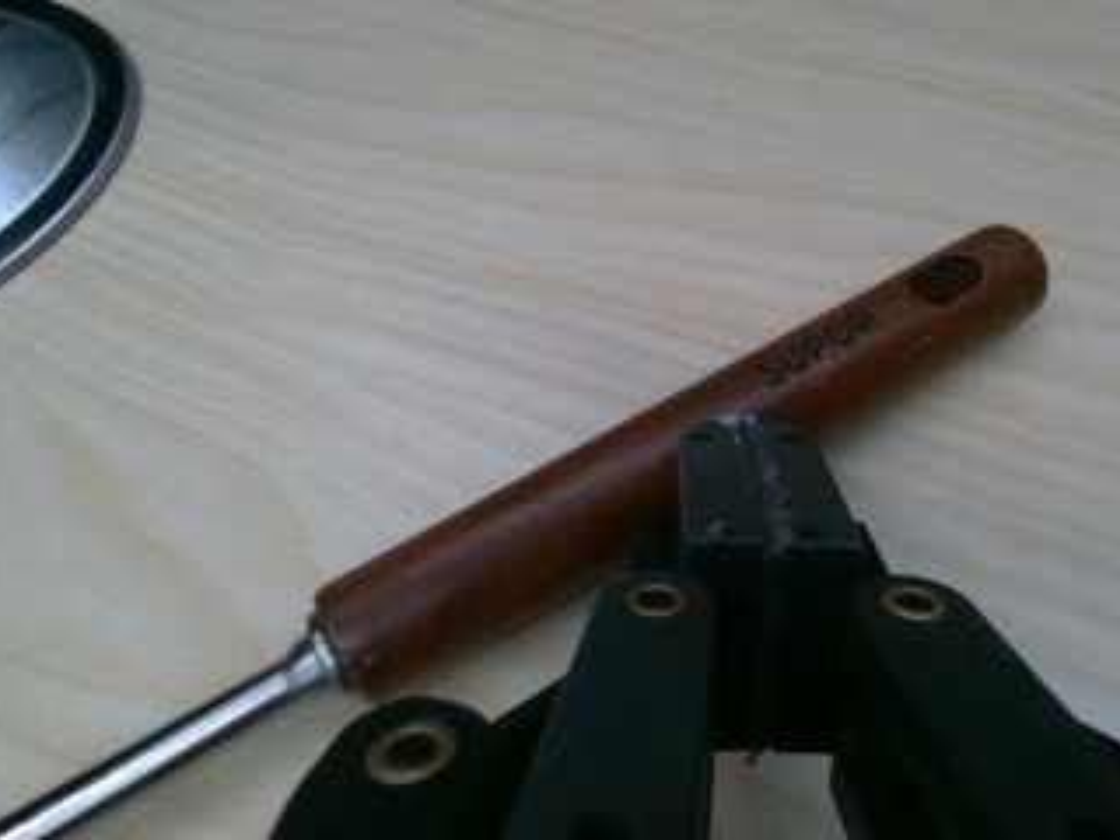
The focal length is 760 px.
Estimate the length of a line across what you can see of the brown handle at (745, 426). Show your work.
Physical size ≈ 12.1 cm
Opposite edges: (336, 651), (1045, 262)
Size in pixels = √((1045 - 336)² + (651 - 262)²) = 809 px
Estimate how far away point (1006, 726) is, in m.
0.05
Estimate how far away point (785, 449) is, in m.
0.09
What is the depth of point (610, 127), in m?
0.17
